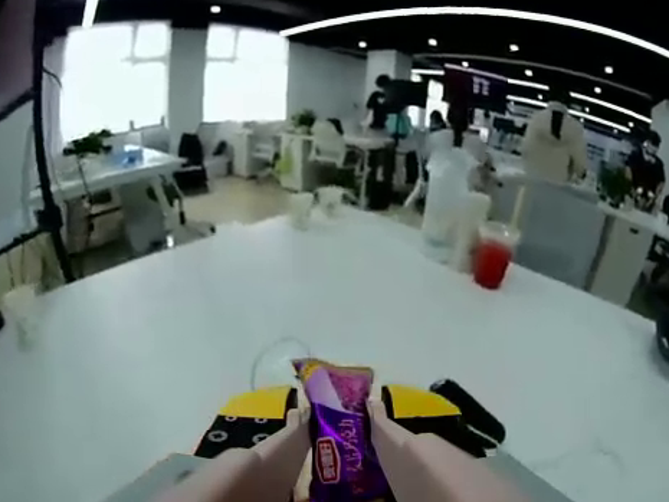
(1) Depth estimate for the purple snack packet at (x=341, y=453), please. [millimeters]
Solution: The camera is 88 millimeters from the purple snack packet at (x=341, y=453).
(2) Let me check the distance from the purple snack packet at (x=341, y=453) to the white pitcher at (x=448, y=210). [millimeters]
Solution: Straight line: 634 millimeters.
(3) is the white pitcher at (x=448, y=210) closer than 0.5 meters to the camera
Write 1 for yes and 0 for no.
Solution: 0
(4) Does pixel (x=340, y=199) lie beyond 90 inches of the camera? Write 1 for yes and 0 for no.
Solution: 0
